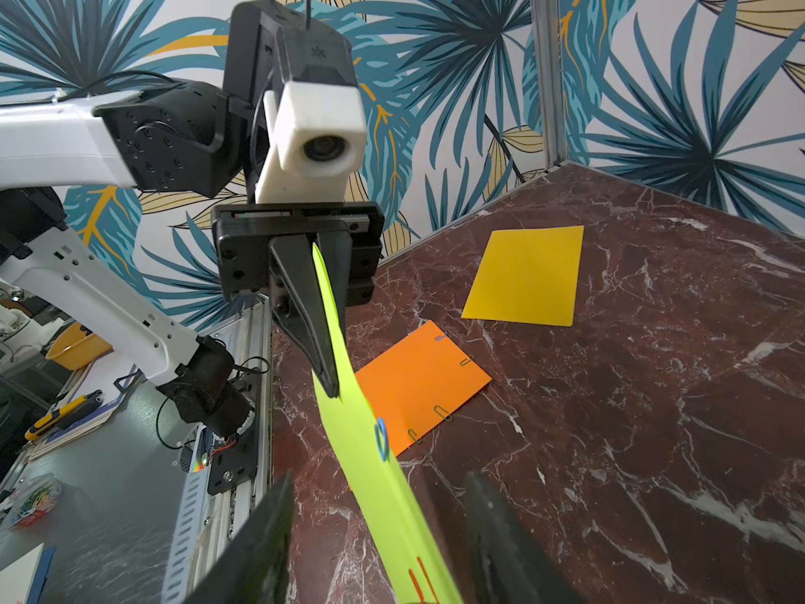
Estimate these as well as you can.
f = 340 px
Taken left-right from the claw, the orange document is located 2.1 in right.
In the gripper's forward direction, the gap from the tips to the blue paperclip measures 1.3 in.
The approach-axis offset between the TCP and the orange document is 12.1 in.
